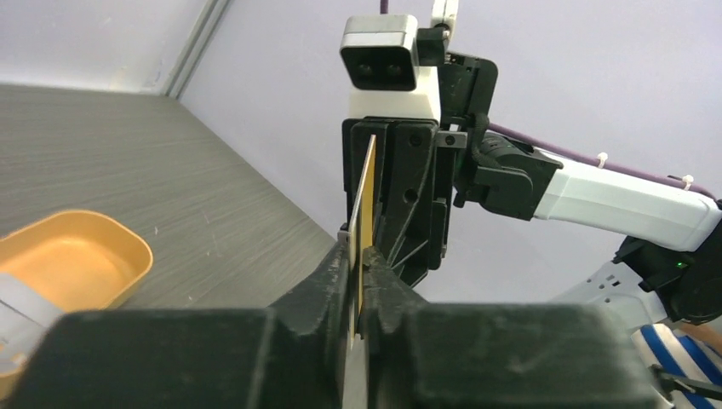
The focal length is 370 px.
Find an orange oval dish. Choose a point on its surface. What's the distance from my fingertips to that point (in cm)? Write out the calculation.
Where the fingertips would meet: pixel (354, 251), depth ≈ 14.9 cm
Orange oval dish: pixel (76, 256), depth ≈ 37.4 cm
Forward = object depth - fingertip depth = 37.4 - 14.9 = 22.5 cm
Right of the fingertips ≈ -29.0 cm
Down from the fingertips ≈ 3.3 cm
Total distance = √(forward² + right² + down²) = √(22.5² + (-29.0)² + 3.3²) = 36.9 cm
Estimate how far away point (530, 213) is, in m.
0.32
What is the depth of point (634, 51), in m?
0.58
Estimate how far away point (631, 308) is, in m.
0.38
